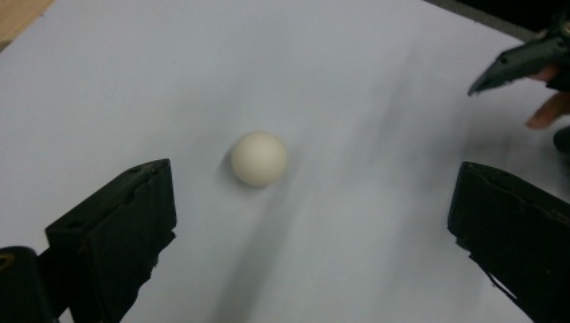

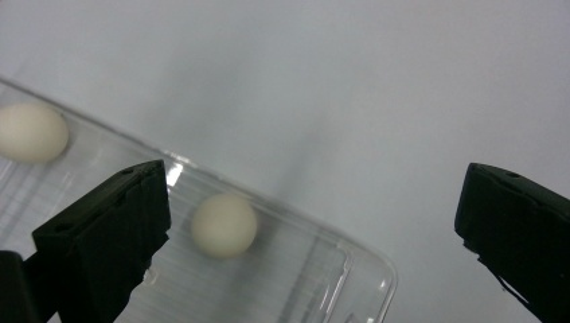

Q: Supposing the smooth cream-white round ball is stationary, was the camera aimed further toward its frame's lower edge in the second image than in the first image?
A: no
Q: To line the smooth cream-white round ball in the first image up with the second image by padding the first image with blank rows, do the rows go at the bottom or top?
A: top
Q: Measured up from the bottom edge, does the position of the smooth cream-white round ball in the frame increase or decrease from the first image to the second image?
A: decrease
